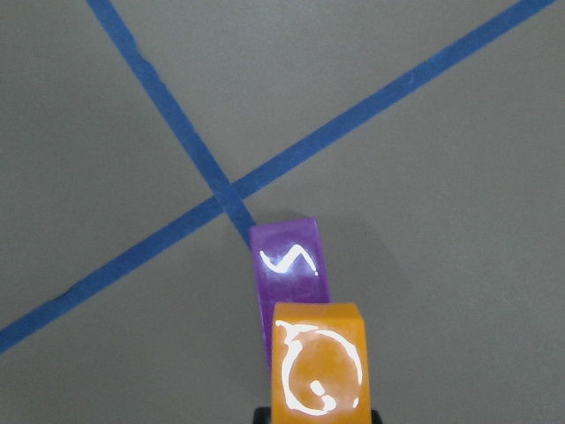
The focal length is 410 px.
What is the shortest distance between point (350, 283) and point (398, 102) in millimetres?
94

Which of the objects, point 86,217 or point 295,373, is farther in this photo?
point 86,217

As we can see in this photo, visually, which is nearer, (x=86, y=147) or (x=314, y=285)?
(x=314, y=285)

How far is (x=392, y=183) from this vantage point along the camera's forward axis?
0.675 ft

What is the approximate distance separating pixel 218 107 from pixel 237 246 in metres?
0.07

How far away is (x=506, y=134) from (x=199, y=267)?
16.9 cm

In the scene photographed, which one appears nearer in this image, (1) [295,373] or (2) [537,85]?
(1) [295,373]

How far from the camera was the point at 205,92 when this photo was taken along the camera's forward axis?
205 mm

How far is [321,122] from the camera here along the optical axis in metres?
0.21

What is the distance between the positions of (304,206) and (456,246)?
0.08 meters

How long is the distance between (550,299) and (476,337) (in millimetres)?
43

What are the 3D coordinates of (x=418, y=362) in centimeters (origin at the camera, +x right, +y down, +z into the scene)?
(6.8, 7.7, 20.6)

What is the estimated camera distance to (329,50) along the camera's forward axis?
206mm

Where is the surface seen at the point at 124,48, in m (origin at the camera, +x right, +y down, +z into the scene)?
(-0.080, -0.082, 0.205)

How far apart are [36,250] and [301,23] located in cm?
17.5

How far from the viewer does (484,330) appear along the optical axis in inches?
8.12

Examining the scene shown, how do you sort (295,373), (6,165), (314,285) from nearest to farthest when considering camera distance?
(295,373) < (314,285) < (6,165)

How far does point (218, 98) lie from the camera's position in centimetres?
20.5

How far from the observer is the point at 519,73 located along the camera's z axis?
206 millimetres

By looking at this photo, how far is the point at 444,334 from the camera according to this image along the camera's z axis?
8.12 inches

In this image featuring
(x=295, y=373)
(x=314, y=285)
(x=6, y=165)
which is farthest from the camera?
(x=6, y=165)

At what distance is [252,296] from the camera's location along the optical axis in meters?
0.21

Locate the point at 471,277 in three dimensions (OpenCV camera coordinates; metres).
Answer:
(0.095, 0.034, 0.206)
